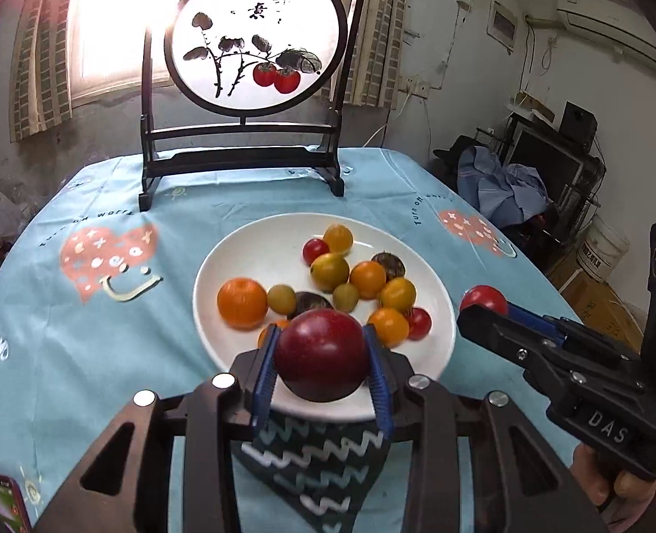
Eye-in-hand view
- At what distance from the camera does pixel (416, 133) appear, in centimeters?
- 118.6 cm.
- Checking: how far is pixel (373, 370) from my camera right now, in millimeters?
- 94 mm.
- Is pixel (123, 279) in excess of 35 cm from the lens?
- No.
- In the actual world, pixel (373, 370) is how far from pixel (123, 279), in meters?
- 0.290 m.
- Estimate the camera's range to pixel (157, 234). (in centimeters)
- 30.4 cm.
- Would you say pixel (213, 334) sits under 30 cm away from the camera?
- Yes.
